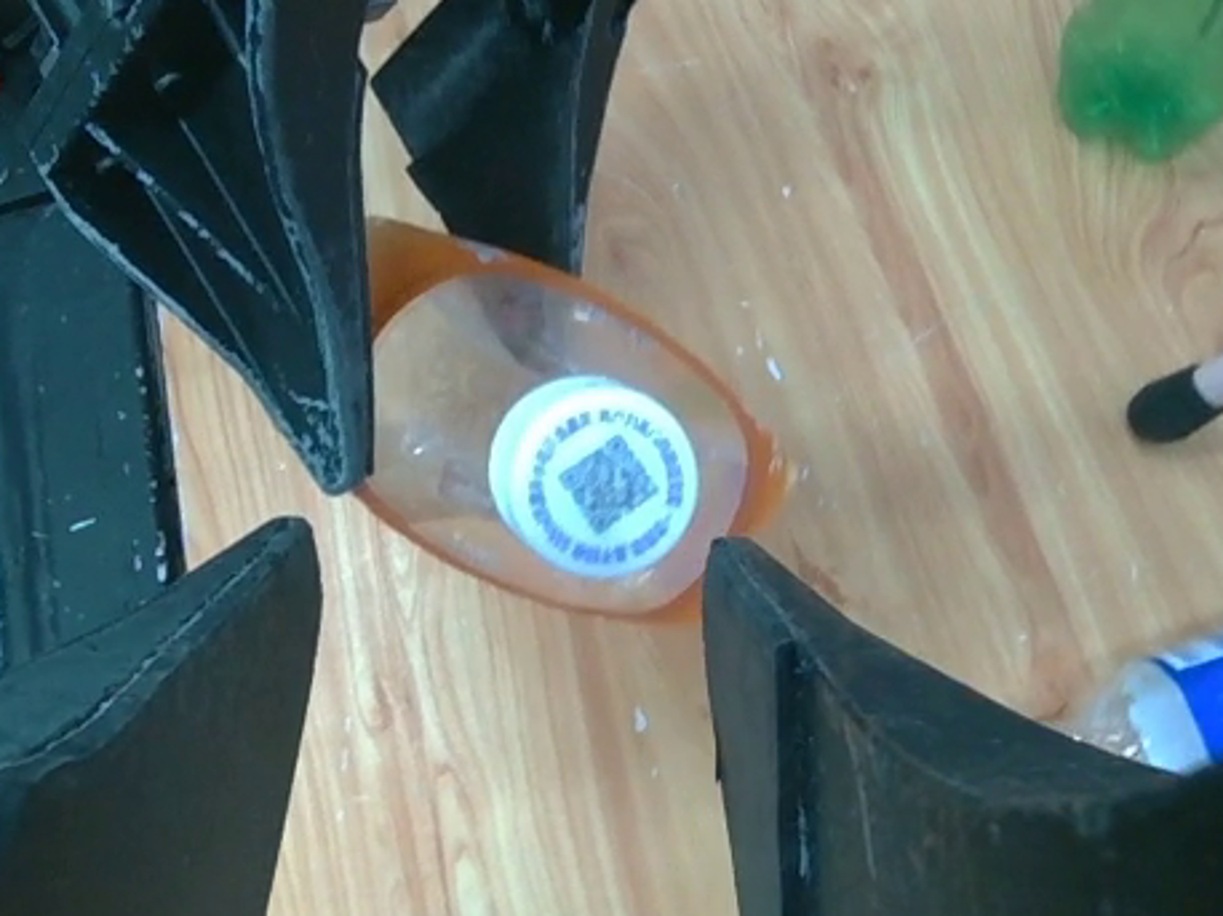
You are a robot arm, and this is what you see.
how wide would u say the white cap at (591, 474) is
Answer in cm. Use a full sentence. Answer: For the white cap at (591, 474), the width is 3.1 cm.
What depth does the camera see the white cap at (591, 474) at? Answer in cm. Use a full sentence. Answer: The depth of the white cap at (591, 474) is 17.0 cm.
